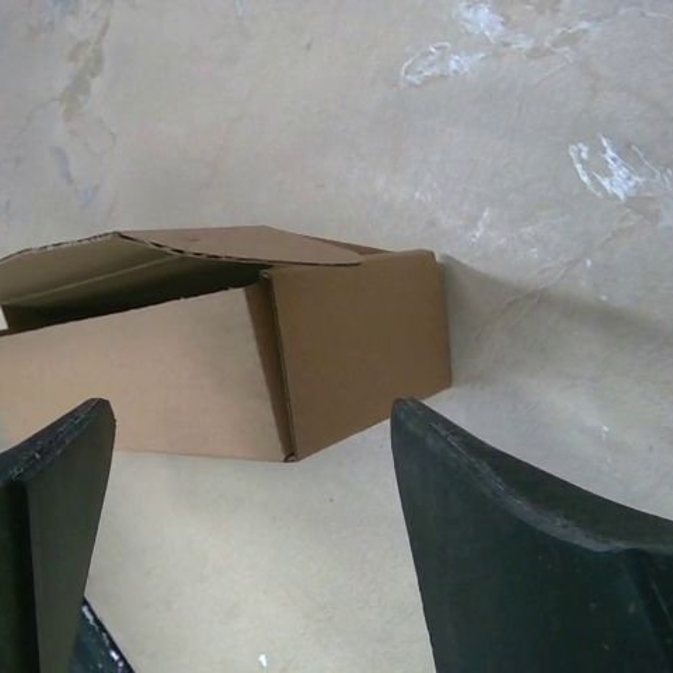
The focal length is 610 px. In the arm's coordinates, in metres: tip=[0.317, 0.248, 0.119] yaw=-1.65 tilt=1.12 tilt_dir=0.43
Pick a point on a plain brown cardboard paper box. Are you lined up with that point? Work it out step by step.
Plain brown cardboard paper box: pixel (251, 335)
Going straight down, the gripper lands at: (309, 403)
Offset right in the image ≈ -0.008 m
Offset up in the image ≈ 0.018 m
Image right, in the arm's axes = (cos(yaw), sin(yaw)) = (cos(-1.65), sin(-1.65)) = (-0.079, -0.997)
Image up, in the arm's axes = (-sin(yaw), cos(yaw)) = (0.997, -0.079)
Move = offset right × image right + offset up × image up = -0.008 × (-0.079, -0.997) + 0.018 × (0.997, -0.079) = (0.019, 0.007) m
Target = tip + move = (0.317, 0.248) + (0.019, 0.007) = (0.336, 0.255) m
Distance to move = √(0.019² + 0.007²) = 0.02025 m
Lined up (within 0.02 m)? 0.02025 ≥ 0.02, so no
